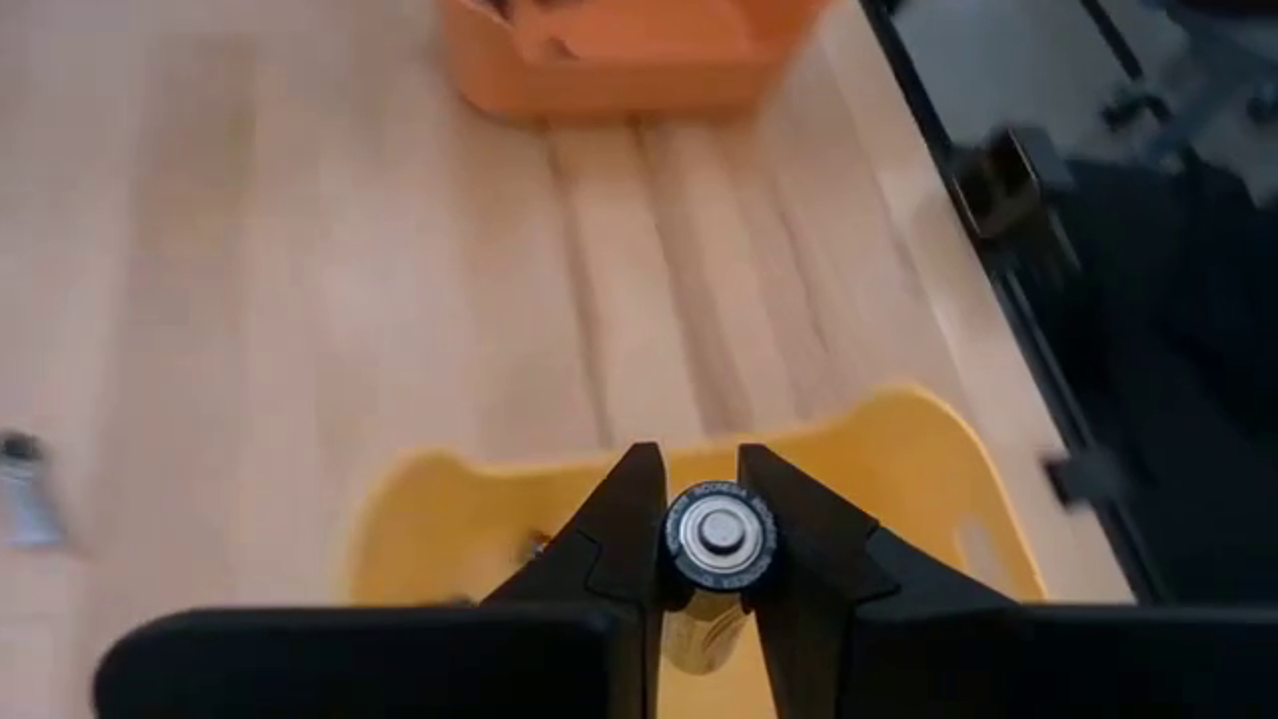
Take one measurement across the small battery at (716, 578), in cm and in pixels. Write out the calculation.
Physical span: about 1.1 cm
Opposite edges: (671, 578), (761, 578)
Apparent span = 761 - 671 = 90 px
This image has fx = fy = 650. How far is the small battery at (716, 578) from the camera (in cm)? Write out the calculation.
Distance = focal length * physical span / apparent span = 650 * 1.1 / 90 = 7.9 cm
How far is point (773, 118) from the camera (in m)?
0.38
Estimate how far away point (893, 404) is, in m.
0.23
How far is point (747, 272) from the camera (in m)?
0.33
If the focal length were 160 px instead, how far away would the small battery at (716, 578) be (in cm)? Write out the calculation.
Distance = focal length * physical span / apparent span = 160 * 1.1 / 90 = 2.0 cm
